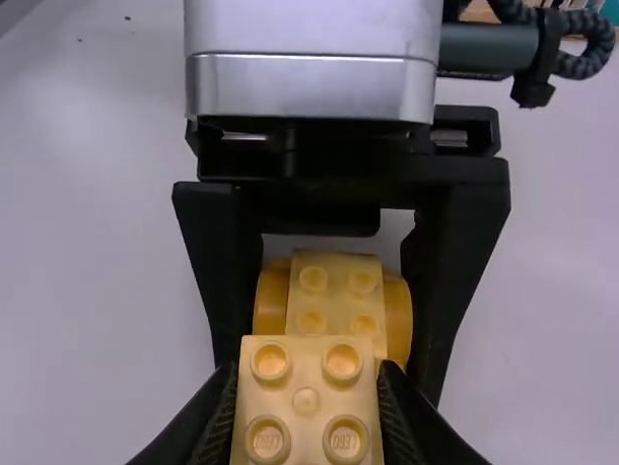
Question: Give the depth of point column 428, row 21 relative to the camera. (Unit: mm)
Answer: 63 millimeters

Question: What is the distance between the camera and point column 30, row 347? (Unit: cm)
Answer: 15.1 centimeters

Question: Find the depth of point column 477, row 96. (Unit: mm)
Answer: 291 millimeters

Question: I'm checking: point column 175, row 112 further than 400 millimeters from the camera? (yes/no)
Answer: no

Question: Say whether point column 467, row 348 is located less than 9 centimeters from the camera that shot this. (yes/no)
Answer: no

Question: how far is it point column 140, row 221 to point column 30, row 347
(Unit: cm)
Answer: 7.1 centimeters

